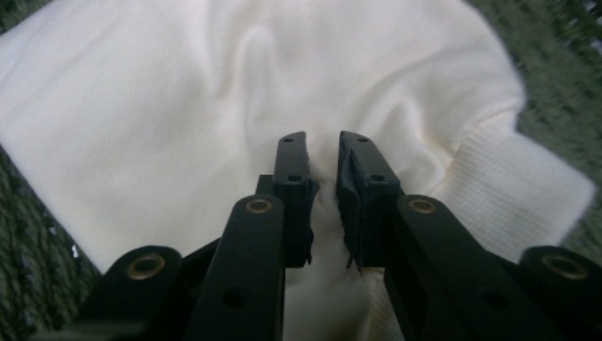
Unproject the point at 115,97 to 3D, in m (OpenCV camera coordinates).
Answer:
(-0.079, -0.031, 0.130)

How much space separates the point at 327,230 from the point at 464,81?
8.1 cm

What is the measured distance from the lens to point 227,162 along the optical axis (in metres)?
0.128

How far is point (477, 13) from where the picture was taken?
0.137 m

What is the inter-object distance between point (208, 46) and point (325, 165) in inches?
2.90

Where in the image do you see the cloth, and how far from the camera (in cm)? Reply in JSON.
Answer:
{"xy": [176, 107], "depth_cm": 13.2}

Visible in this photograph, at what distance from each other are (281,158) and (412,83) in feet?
0.225

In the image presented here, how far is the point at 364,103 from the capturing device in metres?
0.128

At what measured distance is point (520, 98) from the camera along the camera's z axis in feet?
0.424

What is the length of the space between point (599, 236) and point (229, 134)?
0.165 m

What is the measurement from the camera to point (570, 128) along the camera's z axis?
135 mm

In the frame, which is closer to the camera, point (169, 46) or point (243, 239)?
point (243, 239)

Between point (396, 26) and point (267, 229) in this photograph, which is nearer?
point (267, 229)

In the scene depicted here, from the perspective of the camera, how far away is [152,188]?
12.7 centimetres

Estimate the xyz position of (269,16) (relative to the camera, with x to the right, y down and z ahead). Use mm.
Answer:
(-14, -69, 137)

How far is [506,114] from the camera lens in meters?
0.122

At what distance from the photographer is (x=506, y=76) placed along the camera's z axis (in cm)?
12.5
